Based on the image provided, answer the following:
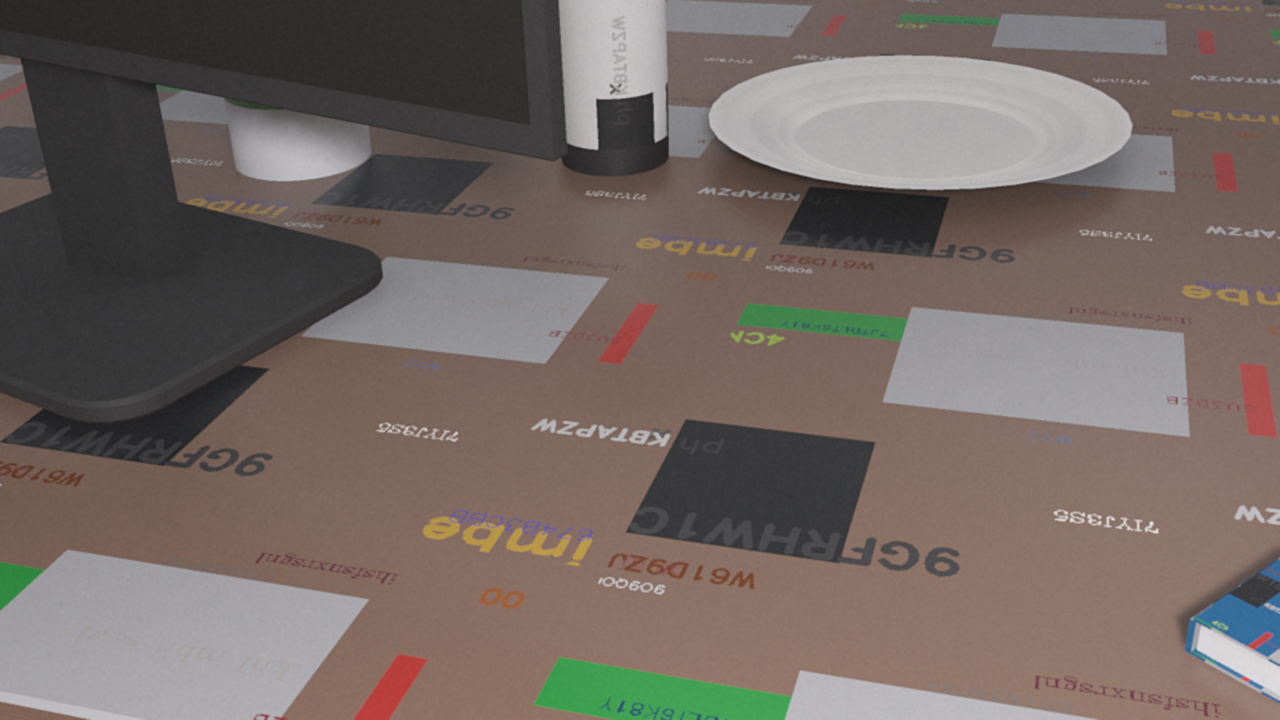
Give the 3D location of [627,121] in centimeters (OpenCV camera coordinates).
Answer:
(-0.7, -12.6, 77.5)

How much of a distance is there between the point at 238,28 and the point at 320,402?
0.14 meters

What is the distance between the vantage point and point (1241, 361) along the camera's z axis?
22.94 inches

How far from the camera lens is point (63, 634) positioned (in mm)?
452

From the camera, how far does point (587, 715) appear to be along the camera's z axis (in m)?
0.41

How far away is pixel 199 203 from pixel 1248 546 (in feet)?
1.77

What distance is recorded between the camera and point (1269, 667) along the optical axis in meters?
0.41

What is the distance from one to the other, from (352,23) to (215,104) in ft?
1.46

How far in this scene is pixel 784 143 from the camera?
0.80 meters

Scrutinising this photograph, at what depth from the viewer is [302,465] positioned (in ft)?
1.76

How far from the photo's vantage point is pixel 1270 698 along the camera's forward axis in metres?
0.41

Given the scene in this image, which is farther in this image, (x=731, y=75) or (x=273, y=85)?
(x=731, y=75)

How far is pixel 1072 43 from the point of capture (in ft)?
3.23

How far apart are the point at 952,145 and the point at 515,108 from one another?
37.9cm

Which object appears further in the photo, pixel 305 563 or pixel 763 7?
pixel 763 7

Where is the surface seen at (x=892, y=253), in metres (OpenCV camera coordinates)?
(0.118, -0.050, 0.687)

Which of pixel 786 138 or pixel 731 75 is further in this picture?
pixel 731 75

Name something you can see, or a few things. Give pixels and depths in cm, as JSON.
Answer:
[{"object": "plate", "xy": [920, 122], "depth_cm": 83.8}]
